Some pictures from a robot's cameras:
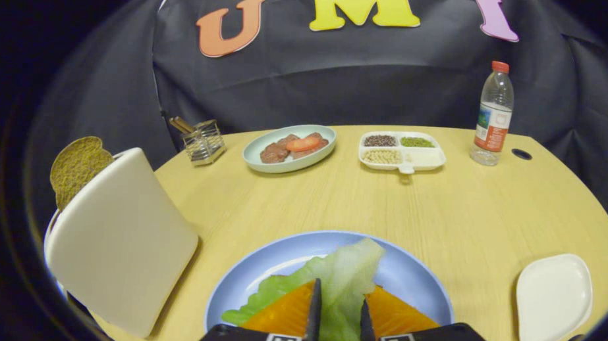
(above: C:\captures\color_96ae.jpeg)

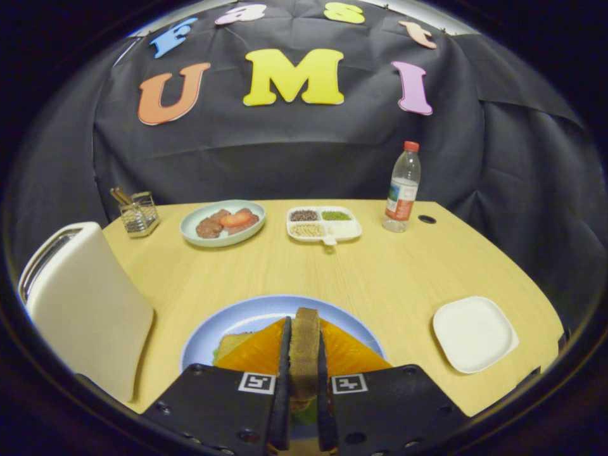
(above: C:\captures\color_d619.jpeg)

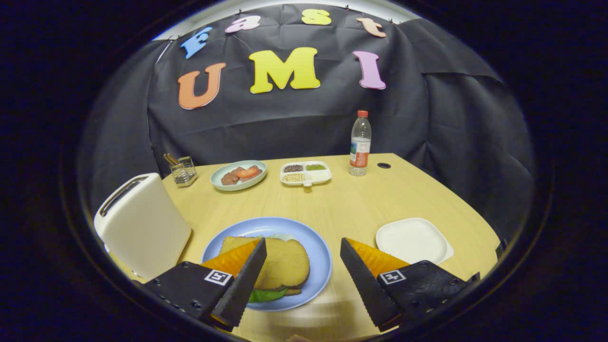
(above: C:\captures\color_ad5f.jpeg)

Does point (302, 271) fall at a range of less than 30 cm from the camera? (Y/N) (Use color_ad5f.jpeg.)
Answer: Y.
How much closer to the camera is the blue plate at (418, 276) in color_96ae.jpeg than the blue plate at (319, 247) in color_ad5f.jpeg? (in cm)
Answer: 7.5 cm.
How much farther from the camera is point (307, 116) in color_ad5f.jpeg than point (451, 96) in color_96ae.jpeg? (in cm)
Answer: 19.1 cm.
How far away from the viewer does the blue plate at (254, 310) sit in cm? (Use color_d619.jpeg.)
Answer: 21.6 cm.
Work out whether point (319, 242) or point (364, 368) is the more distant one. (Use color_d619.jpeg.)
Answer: Point (319, 242).
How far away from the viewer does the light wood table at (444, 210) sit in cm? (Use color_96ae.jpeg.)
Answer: 23.0 cm.
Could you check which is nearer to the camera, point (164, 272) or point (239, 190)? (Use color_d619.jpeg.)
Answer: Point (164, 272).
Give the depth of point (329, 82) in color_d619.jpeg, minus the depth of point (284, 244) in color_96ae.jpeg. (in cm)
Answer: 34.4 cm.
